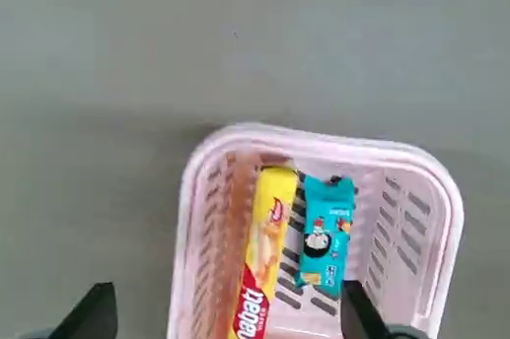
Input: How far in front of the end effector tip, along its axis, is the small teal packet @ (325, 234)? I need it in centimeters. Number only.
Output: 23.0
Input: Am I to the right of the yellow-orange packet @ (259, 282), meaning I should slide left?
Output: No.
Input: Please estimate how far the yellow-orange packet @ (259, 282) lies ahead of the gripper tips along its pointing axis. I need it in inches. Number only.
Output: 6.9
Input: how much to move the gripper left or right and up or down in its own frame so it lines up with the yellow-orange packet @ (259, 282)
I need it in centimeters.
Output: 1.4 right and 8.4 down
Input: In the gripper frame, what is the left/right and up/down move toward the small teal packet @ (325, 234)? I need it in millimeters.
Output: 81 right and 58 down
